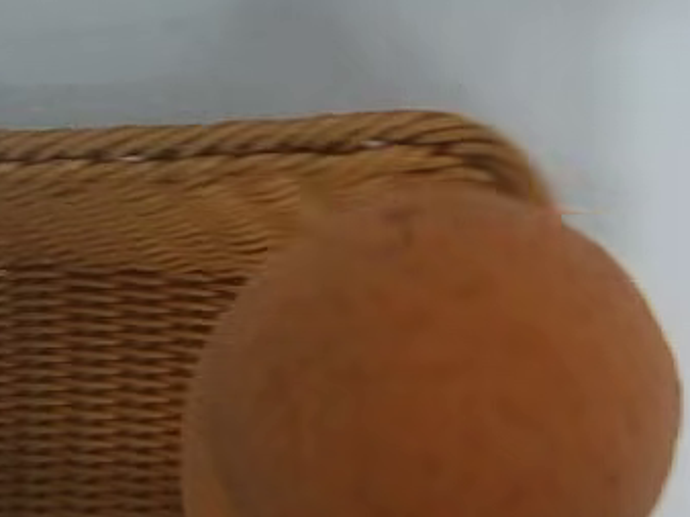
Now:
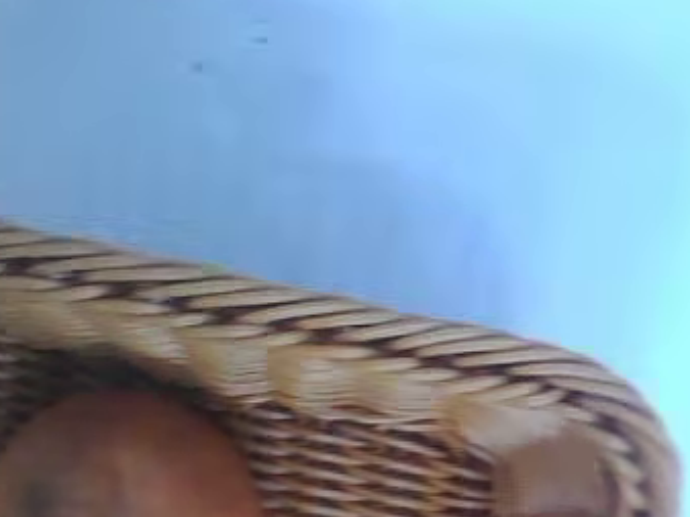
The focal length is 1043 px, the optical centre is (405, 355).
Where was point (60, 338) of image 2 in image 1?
[126, 243]
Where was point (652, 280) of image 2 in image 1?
[629, 93]
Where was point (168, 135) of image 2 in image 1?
[206, 78]
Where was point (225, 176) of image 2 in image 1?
[252, 99]
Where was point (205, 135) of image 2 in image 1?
[233, 71]
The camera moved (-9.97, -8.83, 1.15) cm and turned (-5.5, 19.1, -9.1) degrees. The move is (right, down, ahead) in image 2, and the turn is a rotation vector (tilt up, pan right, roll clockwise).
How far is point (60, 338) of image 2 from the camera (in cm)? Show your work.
Same point in image 1: (126, 243)
Lens distortion: small
Corrected for the turn = (126, 243) rotated by (5.5, -19.1, 9.1) degrees = (-273, 31)
Disparity in x = -273 - 60 = -333 px
Pixels from centre = -273 - 405 = -678 px
Depth = (focal length * move right - pixels from centre * move ahead) / disparity = (1043 * (-9.97) - (-678) * 1.15) / (-333) = (-10398.71 - (-779.7)) / (-333) = -9619.01 / (-333) = 28.9 cm
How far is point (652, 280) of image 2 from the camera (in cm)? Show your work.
Same point in image 1: (629, 93)
Lens distortion: small
Corrected for the turn = (629, 93) rotated by (5.5, -19.1, 9.1) degrees = (327, 2)
Disparity in x = 327 - 652 = -325 px
Pixels from centre = 327 - 405 = -78 px
Depth = (focal length * move right - pixels from centre * move ahead) / disparity = (1043 * (-9.97) - (-78) * 1.15) / (-325) = (-10398.71 - (-89.7)) / (-325) = -10309.01 / (-325) = 31.7 cm
